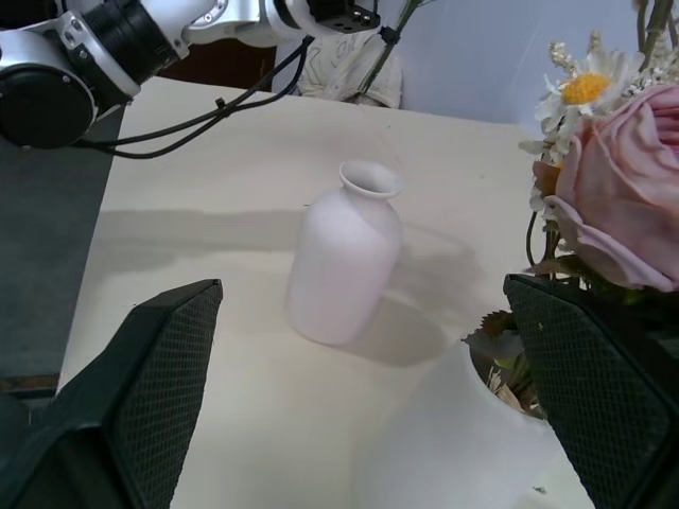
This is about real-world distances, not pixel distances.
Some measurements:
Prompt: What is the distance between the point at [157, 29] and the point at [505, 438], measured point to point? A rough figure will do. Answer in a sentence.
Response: It comes to 317mm.

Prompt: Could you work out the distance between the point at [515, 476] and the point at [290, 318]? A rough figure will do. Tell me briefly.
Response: Roughly 206mm in a straight line.

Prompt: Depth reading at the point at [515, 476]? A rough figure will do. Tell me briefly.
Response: Close to 189mm.

